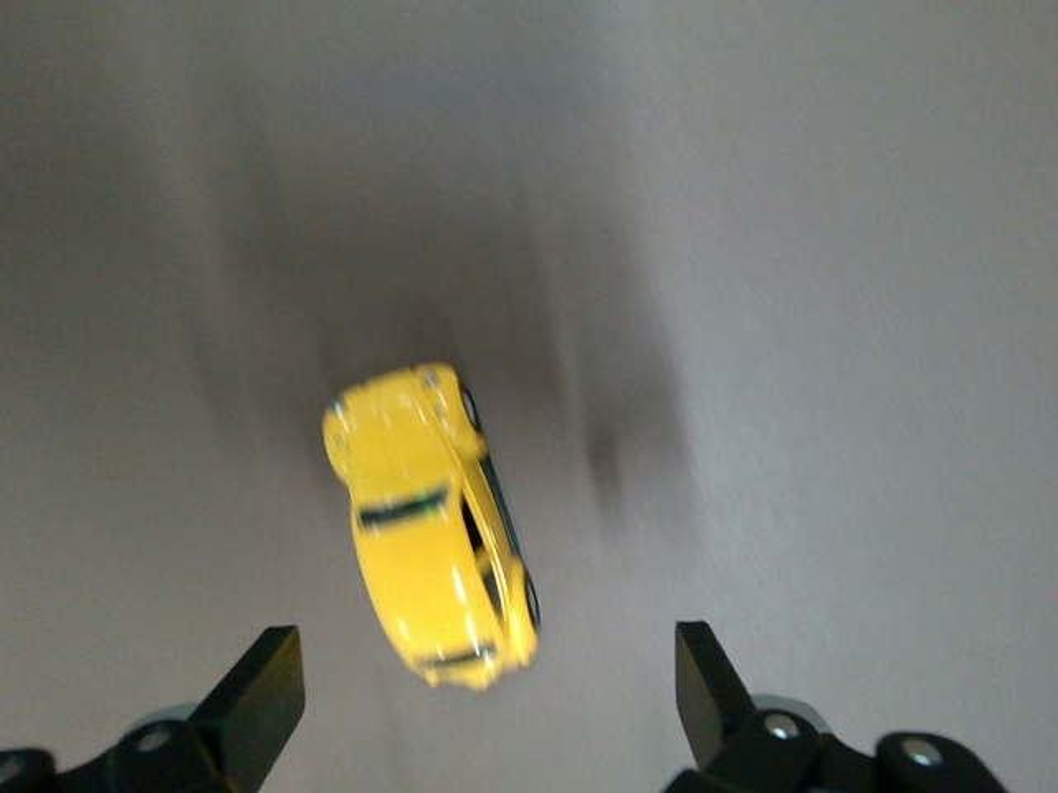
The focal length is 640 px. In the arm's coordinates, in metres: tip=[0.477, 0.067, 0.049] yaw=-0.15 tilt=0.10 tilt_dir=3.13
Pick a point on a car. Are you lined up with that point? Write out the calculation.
Car: pixel (438, 554)
Where the gripper would land: (501, 598)
Error right in the image ≈ -0.017 m
Error up in the image ≈ 0.016 m
Image right, in the arm's axes = (cos(yaw), sin(yaw)) = (cos(-0.15), sin(-0.15)) = (0.989, -0.149)
Image up, in the arm's axes = (-sin(yaw), cos(yaw)) = (0.149, 0.989)
Move = error right × image right + error up × image up = -0.017 × (0.989, -0.149) + 0.016 × (0.149, 0.989) = (-0.014, 0.018) m
Target = tip + move = (0.477, 0.067) + (-0.014, 0.018) = (0.463, 0.085) m
Distance to move = √((-0.014)² + 0.018²) = 0.023 m
Lined up (within 0.02 m)? 0.023 ≥ 0.02, so no
